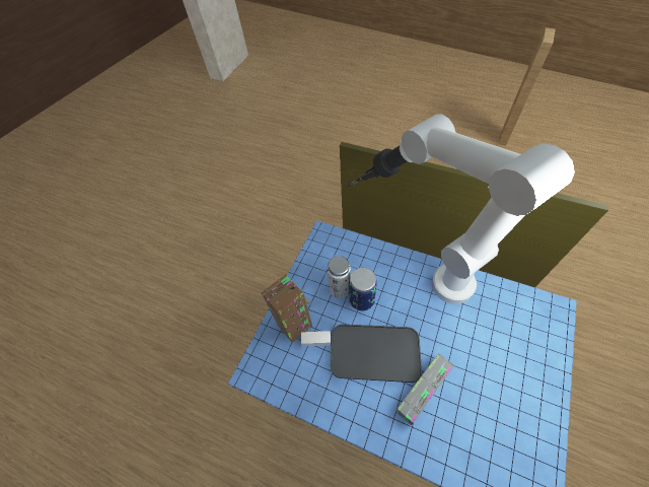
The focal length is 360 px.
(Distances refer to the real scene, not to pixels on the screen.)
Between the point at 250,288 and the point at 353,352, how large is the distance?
1.11 meters

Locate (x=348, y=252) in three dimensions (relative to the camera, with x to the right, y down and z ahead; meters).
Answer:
(0.076, 0.028, 1.134)

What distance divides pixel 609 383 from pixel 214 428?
176.7cm

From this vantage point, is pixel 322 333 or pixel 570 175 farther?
pixel 322 333

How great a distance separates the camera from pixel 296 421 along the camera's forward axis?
157.5 centimetres

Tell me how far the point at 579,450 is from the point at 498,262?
2.800ft

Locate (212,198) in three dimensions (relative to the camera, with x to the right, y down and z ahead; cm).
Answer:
(-73.9, -29.8, 234.4)

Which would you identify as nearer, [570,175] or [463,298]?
[570,175]

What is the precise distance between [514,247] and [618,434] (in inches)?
37.72

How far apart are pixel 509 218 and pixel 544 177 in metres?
0.12

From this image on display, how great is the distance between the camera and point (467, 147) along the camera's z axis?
738 mm

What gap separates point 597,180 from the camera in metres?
2.21

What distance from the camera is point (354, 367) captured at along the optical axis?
0.93 m

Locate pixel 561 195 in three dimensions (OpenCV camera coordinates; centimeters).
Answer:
(69.7, -14.2, 104.6)

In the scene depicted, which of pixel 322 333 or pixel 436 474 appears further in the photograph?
pixel 322 333

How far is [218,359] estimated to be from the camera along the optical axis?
1.75 m

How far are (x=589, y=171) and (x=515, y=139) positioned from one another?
1.610 ft

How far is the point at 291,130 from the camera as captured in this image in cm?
266.9

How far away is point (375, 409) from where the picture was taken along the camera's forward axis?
878mm

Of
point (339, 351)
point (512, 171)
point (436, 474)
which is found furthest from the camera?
point (339, 351)

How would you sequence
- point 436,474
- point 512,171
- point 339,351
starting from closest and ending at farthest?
1. point 512,171
2. point 436,474
3. point 339,351

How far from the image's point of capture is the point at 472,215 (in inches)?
48.75

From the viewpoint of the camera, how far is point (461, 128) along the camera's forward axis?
2.55m
